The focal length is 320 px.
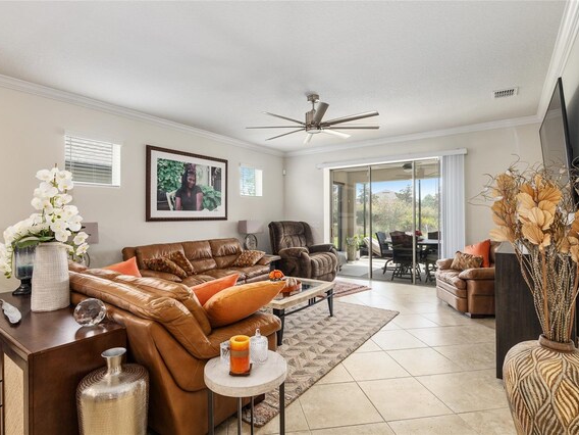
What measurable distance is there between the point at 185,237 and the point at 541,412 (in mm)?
4734

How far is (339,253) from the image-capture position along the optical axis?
22.6 feet

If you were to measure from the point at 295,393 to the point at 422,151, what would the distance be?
15.9 feet

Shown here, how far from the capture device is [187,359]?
1.63m

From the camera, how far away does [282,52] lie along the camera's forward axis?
2.81 meters

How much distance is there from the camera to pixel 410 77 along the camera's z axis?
3.37 m

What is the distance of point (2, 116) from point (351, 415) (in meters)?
4.26

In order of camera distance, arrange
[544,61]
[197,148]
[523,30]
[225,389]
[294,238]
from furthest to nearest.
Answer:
[294,238] > [197,148] > [544,61] > [523,30] > [225,389]

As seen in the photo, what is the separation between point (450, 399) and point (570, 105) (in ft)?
8.19

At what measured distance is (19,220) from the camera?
3.31 metres

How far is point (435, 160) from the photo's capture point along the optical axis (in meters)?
5.77

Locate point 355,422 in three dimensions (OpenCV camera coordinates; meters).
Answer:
(0.41, 1.29, 2.01)

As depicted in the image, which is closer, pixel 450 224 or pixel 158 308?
pixel 158 308

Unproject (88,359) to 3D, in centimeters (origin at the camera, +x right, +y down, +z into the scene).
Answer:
(-95, 67, 147)

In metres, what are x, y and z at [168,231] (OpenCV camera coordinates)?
(-1.89, 0.21, 4.89)

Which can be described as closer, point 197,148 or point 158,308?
point 158,308

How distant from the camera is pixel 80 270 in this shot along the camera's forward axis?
240cm

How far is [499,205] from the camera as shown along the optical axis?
1532 millimetres

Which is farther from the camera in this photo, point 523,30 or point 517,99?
point 517,99

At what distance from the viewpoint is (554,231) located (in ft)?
4.60

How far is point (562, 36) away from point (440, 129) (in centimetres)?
296

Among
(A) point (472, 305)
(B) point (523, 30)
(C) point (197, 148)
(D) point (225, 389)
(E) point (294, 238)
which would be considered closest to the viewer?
(D) point (225, 389)

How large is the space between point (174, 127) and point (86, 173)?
5.10 feet
